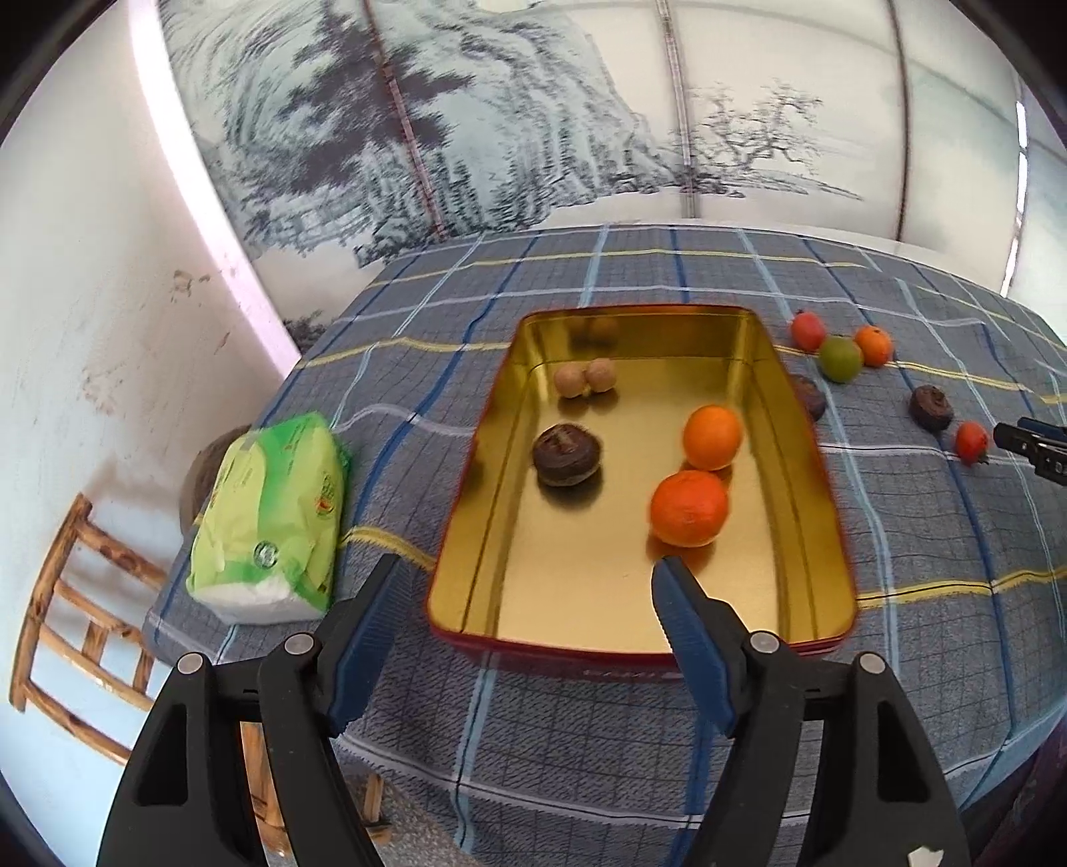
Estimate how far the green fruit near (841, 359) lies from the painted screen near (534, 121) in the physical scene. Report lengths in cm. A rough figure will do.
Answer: Roughly 64 cm in a straight line.
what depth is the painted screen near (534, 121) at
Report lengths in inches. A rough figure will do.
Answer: Somewhere near 21 in.
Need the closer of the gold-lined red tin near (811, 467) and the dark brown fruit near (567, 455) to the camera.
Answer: Closer: the gold-lined red tin
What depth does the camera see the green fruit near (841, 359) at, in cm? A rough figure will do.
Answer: It's 24 cm away.
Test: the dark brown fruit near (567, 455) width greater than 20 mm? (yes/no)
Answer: Yes.
